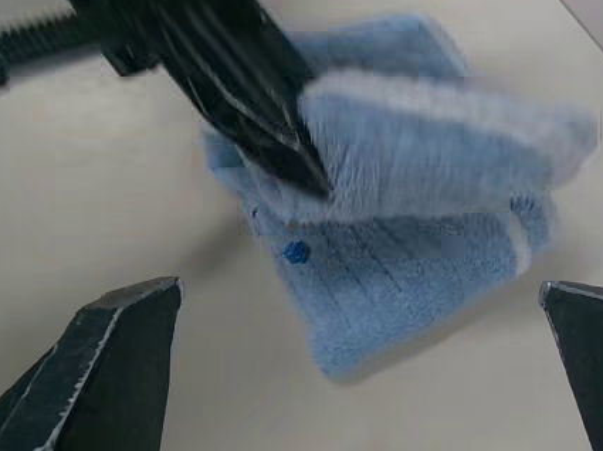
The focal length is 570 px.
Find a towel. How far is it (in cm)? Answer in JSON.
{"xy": [443, 165], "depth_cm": 15.8}
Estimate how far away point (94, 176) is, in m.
0.242
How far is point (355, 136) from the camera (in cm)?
15.6
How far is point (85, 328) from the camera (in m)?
0.072
